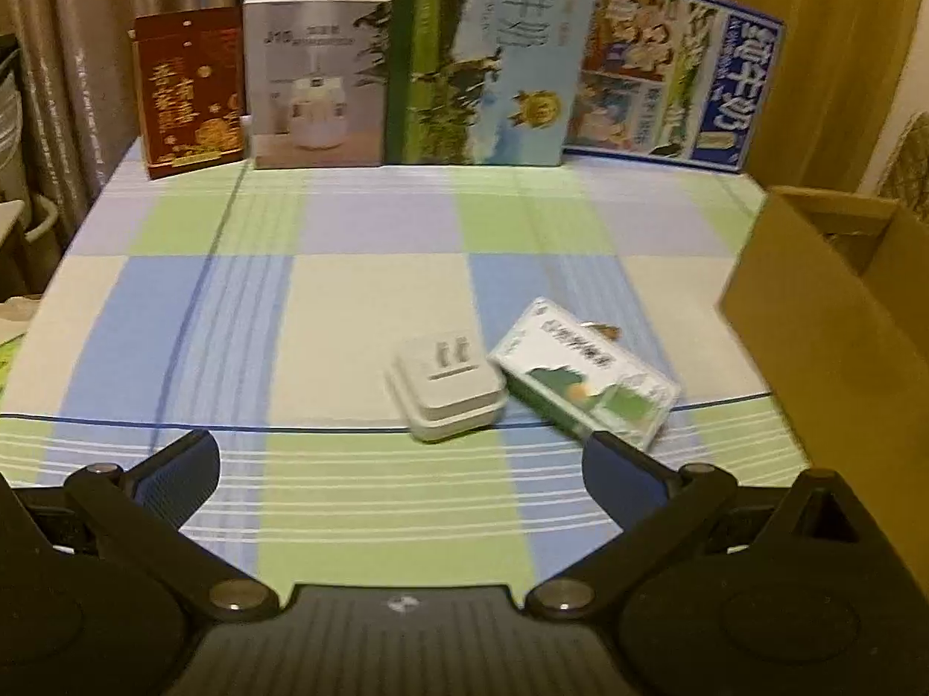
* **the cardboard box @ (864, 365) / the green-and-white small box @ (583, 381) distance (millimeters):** 195
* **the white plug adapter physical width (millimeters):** 65
